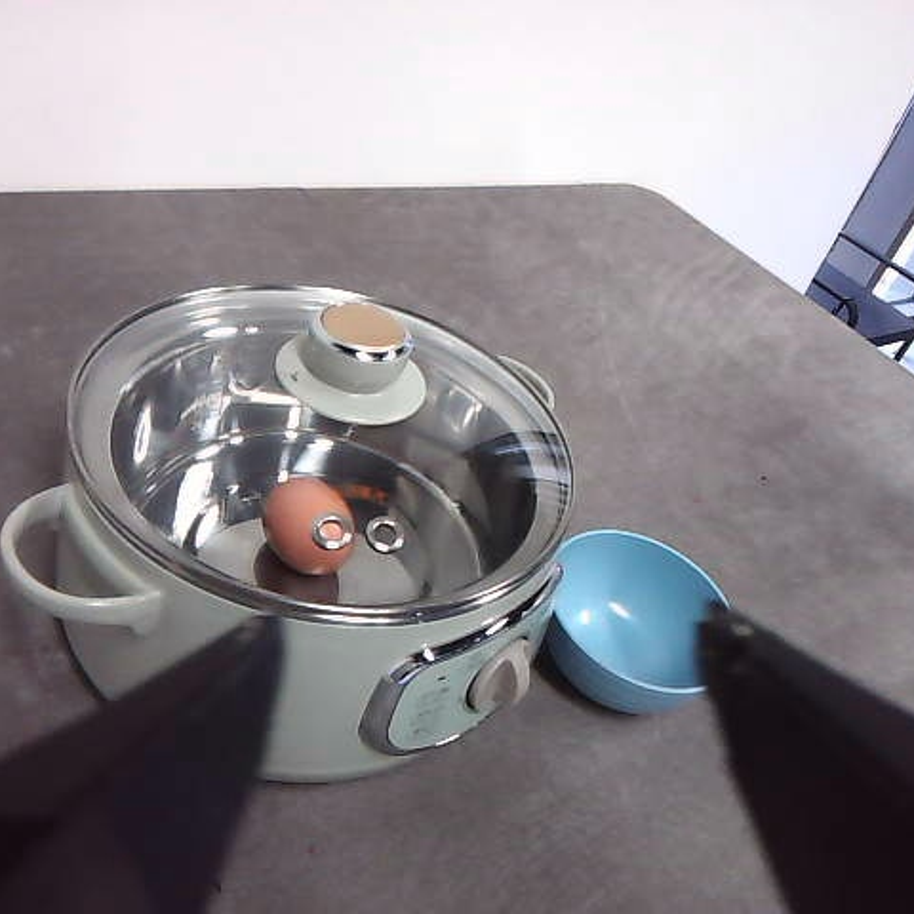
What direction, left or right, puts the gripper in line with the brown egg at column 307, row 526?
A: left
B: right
A

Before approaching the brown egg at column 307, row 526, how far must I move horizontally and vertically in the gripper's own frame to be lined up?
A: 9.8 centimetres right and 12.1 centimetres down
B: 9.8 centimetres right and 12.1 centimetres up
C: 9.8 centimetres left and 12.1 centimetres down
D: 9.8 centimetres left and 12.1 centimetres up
C

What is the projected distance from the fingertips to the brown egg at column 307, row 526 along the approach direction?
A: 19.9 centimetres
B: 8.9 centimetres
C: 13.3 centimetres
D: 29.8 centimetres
D

